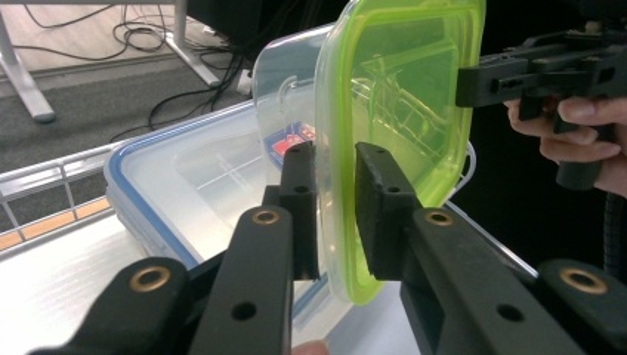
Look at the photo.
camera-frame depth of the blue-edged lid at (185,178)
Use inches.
The blue-edged lid at (185,178) sits about 6.3 in away.
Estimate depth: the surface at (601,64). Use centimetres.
Looks like 16.8 cm.
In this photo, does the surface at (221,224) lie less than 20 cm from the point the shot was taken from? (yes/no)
yes
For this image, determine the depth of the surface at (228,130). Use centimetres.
It's roughly 18.4 cm from the lens.
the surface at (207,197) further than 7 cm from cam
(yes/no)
yes
